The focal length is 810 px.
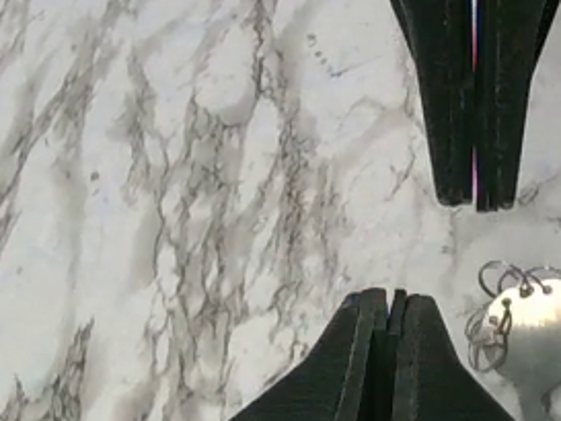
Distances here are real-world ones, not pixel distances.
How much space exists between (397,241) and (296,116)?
4.48 inches

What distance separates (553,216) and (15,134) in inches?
16.07

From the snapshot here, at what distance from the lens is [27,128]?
0.61 meters

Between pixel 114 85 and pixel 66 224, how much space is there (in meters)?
0.10

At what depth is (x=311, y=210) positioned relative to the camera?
17.21 inches

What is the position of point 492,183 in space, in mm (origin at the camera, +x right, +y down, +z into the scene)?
(41, -5, 152)

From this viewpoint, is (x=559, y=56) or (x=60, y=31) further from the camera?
(x=60, y=31)

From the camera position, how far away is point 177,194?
19.63 inches

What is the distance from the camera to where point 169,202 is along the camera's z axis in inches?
19.62

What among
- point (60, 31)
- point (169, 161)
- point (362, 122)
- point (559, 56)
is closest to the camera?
point (559, 56)

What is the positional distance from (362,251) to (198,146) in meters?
0.15

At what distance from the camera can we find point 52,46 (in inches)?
25.39

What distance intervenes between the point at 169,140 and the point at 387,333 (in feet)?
1.37

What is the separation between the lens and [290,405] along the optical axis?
92 mm

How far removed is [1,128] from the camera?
0.63m

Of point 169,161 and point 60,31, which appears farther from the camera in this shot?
point 60,31

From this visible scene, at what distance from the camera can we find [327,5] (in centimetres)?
50.2

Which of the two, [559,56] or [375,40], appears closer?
[559,56]

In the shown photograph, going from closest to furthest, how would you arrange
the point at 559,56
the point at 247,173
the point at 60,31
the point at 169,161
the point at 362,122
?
the point at 559,56 < the point at 362,122 < the point at 247,173 < the point at 169,161 < the point at 60,31

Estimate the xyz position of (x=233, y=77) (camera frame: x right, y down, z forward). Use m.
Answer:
(-0.028, -0.084, 0.519)

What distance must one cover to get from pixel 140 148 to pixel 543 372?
30.4cm

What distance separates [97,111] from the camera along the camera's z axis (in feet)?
1.89

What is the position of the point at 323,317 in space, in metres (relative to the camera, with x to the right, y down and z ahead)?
(0.022, 0.053, 0.402)
